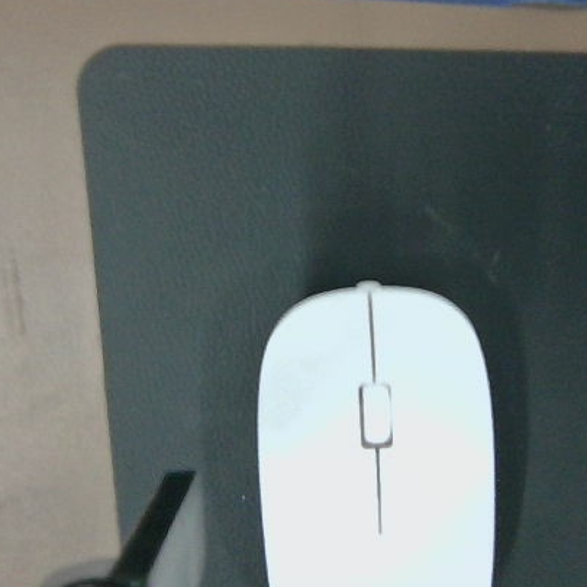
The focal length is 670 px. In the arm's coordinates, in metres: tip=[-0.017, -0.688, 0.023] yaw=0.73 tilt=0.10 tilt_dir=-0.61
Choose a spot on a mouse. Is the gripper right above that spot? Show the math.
Mouse: pixel (376, 426)
Going straight down, the gripper lands at: (401, 480)
Offset right in the image ~ -0.006 m
Offset up in the image ~ 0.013 m
Image right, in the arm's axes = (cos(yaw), sin(yaw)) = (cos(0.73), sin(0.73)) = (0.745, 0.667)
Image up, in the arm's axes = (-sin(yaw), cos(yaw)) = (-0.667, 0.745)
Move = offset right * image right + offset up * image up = -0.006 * (0.745, 0.667) + 0.013 * (-0.667, 0.745) = (-0.013, 0.006) m
Target = tip + move = (-0.017, -0.688) + (-0.013, 0.006) = (-0.030, -0.682) m
Length of the move = sqrt((-0.013)**2 + 0.006**2) = 0.014 m
Lined up (within 0.02 m)? 0.014 < 0.02, so yes
